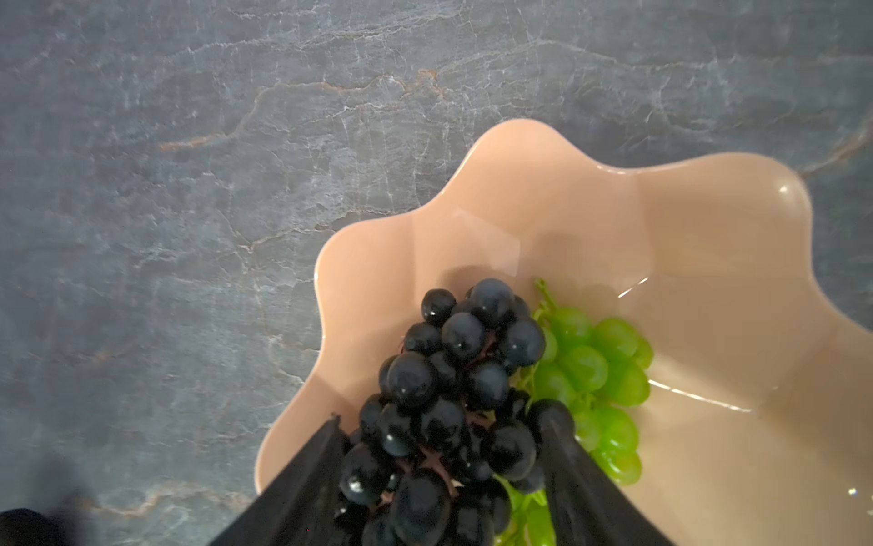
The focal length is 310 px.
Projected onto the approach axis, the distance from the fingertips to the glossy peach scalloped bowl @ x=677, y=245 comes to 6.5 cm.
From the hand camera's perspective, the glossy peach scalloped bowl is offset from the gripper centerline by 3.2 cm up.
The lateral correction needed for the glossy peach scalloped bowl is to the right.
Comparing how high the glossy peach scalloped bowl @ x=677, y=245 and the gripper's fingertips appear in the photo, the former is higher.
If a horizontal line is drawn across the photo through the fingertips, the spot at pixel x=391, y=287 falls above it.
